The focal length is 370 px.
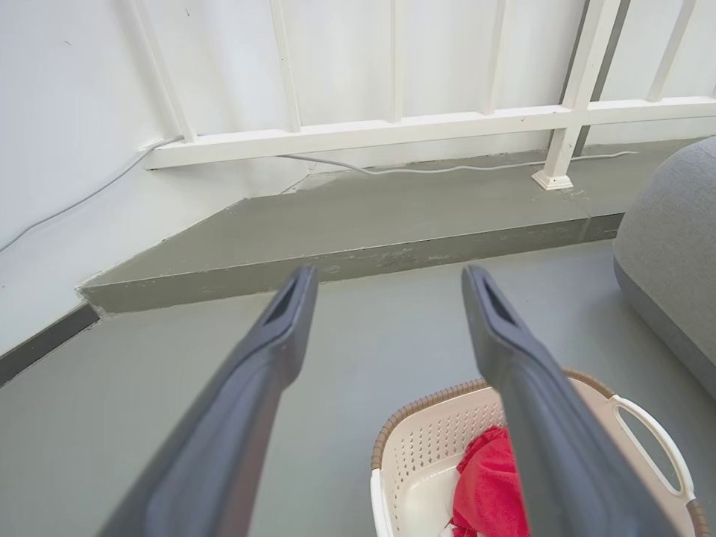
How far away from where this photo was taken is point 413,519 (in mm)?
439

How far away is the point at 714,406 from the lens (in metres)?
0.502

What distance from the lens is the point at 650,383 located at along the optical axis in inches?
21.30

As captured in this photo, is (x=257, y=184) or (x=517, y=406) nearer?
(x=517, y=406)

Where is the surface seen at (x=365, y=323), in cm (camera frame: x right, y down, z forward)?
(1.3, 10.0, 67.1)

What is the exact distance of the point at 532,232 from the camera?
74.7 centimetres

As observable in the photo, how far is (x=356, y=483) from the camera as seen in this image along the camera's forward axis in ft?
1.578

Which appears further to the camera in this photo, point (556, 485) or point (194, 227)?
point (194, 227)

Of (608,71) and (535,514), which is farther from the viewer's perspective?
(608,71)

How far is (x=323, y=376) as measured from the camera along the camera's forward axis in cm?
59.7

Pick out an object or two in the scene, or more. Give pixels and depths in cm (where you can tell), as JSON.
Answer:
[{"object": "basket", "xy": [422, 447], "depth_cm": 44.2}, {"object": "white railing", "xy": [422, 127], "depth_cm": 69.5}, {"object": "white cable", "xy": [444, 168]}]

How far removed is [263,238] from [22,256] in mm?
381

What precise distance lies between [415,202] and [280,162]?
0.352 m

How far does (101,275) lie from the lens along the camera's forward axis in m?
0.683

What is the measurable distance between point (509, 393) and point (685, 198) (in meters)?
0.575

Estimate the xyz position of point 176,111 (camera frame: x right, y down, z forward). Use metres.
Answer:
(-0.317, -0.275, 0.634)

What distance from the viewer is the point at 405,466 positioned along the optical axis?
427 millimetres

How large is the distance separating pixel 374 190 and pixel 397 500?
25.21 inches
